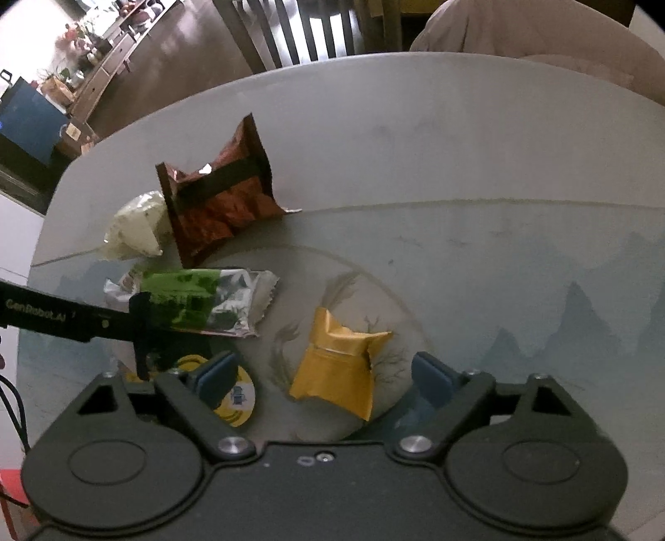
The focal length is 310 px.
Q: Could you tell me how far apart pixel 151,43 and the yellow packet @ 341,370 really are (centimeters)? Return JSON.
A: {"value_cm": 354.4}
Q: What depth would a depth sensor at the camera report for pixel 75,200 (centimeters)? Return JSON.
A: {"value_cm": 31.9}
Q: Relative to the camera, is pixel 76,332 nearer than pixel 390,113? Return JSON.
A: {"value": true}
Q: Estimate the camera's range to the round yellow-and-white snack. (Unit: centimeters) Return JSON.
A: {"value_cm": 19.4}
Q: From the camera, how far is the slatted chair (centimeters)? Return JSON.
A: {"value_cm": 145.9}
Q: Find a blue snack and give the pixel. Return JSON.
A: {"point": null}
